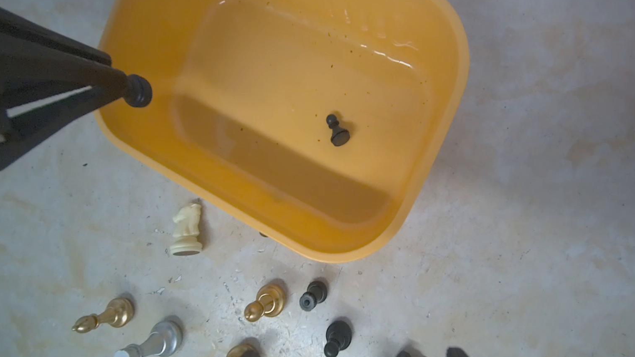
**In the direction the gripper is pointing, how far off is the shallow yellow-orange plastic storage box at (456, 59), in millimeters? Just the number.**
111

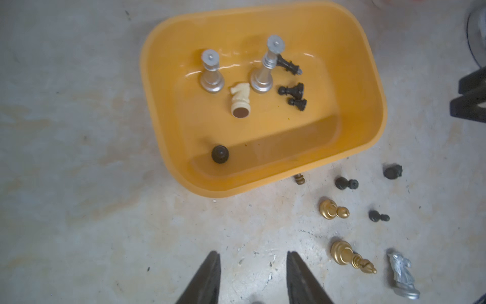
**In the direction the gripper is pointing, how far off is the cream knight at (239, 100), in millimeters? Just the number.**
154

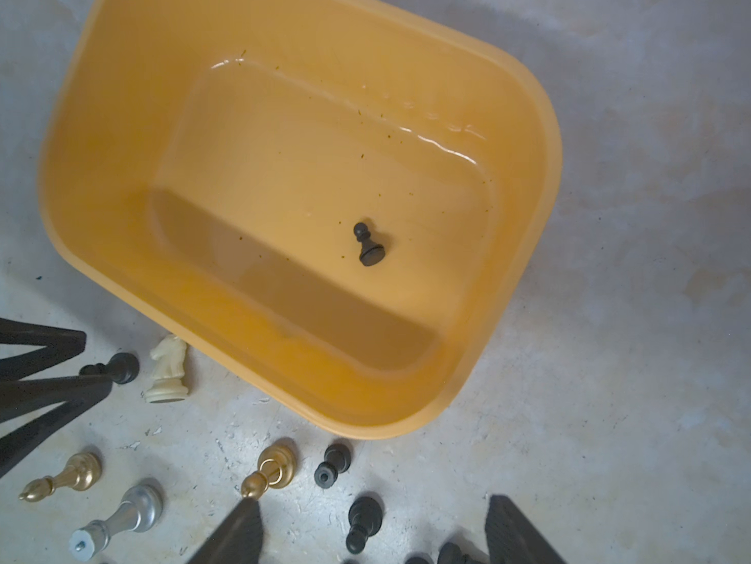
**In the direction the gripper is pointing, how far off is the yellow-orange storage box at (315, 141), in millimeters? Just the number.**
175

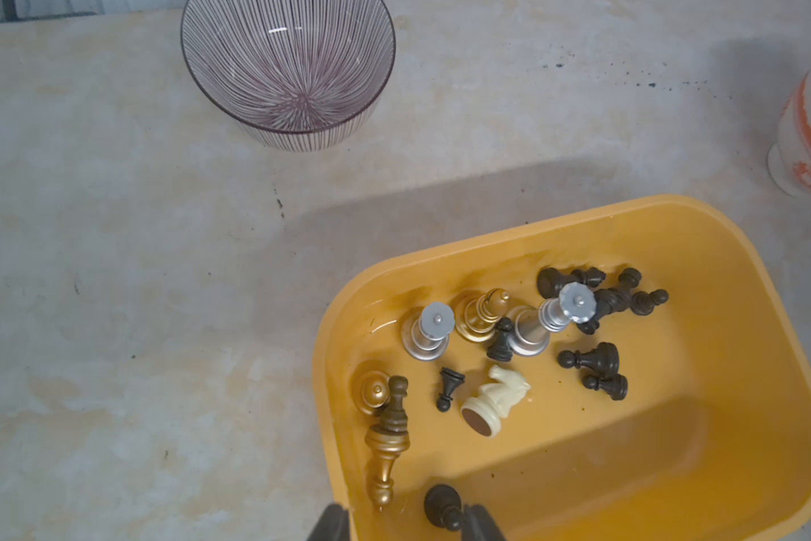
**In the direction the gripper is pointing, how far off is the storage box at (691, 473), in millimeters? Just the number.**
100

